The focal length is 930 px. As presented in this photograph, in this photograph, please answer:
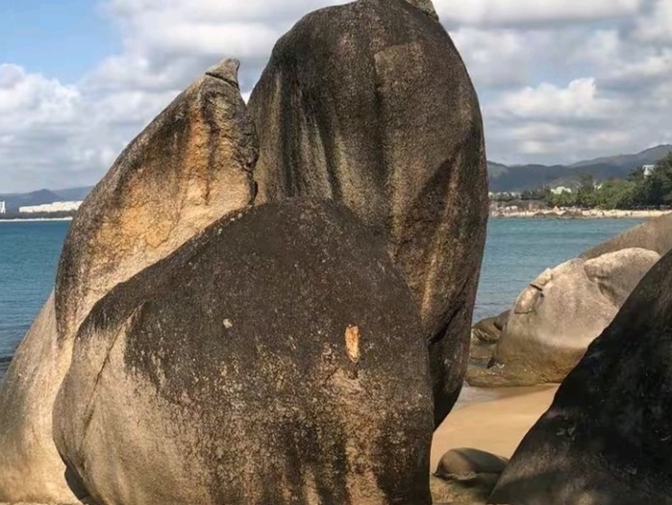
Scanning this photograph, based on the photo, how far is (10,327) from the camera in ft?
100

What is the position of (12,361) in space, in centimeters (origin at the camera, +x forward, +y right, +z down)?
(809, -285, 96)

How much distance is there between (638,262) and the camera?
15.7 meters

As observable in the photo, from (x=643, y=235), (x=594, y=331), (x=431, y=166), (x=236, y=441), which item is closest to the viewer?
(x=236, y=441)

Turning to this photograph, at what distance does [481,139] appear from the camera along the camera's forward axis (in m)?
7.60

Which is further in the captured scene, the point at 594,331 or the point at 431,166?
the point at 594,331

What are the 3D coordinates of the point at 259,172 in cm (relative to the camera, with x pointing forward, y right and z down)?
(793, -66, -68)

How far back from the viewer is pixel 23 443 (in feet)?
24.4

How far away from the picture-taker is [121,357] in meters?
6.20

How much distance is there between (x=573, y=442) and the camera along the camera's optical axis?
6.60 meters

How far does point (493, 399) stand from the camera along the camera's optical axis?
15.2 metres

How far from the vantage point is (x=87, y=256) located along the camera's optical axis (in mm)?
7555

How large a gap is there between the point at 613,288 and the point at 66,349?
10.5 metres

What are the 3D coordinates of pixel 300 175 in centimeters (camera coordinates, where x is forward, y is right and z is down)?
(758, -29, -63)

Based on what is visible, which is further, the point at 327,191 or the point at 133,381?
the point at 327,191

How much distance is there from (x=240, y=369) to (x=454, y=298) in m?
2.38

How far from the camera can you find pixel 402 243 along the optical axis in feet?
23.9

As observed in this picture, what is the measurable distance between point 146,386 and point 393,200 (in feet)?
7.88

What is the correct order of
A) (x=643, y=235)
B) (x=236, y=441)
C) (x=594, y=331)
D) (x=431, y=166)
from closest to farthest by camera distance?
(x=236, y=441) → (x=431, y=166) → (x=594, y=331) → (x=643, y=235)

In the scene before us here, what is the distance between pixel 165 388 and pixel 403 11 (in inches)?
137

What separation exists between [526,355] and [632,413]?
10002 mm

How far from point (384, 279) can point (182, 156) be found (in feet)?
7.35
